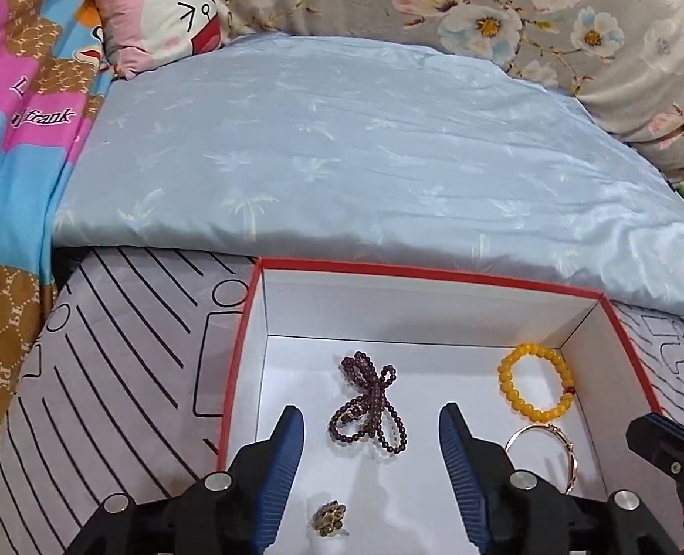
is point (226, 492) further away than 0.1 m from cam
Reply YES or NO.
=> NO
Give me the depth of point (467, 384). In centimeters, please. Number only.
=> 21.5
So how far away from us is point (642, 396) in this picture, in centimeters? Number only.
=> 15.3
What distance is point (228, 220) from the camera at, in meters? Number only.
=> 0.250
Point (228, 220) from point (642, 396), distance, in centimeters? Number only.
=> 30.1
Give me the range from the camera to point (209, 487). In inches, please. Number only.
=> 2.7
